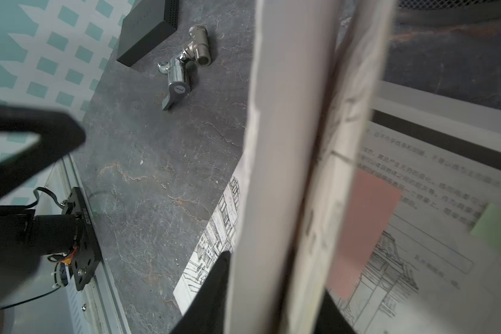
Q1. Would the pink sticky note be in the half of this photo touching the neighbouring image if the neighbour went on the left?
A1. No.

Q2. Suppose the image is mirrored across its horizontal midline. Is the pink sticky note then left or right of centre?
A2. Right.

